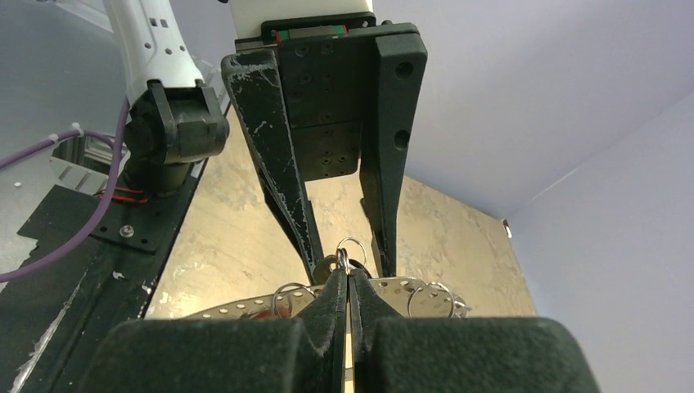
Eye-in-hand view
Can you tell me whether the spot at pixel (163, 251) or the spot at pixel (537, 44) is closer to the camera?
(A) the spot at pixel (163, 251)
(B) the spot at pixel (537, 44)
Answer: (A) the spot at pixel (163, 251)
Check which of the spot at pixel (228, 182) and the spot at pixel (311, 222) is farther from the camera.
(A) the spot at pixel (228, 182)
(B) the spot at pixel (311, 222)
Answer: (A) the spot at pixel (228, 182)
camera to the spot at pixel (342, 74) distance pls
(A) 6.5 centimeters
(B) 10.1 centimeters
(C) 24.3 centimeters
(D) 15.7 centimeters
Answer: (D) 15.7 centimeters
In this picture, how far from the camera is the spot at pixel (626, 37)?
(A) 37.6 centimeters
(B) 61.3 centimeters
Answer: (B) 61.3 centimeters
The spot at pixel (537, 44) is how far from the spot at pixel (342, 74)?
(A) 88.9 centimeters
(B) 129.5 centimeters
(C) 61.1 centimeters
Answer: (C) 61.1 centimeters
